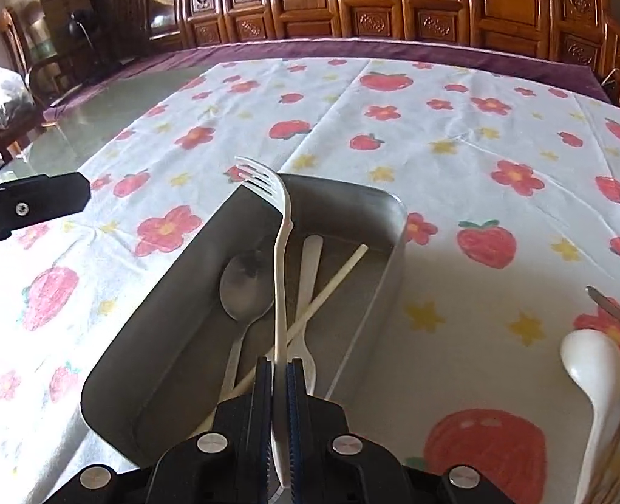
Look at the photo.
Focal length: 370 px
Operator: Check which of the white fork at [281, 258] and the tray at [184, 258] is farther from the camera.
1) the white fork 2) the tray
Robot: 2
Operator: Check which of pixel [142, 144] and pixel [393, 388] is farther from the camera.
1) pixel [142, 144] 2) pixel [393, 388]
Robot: 1
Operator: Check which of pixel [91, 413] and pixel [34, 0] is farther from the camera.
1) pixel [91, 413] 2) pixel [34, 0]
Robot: 2
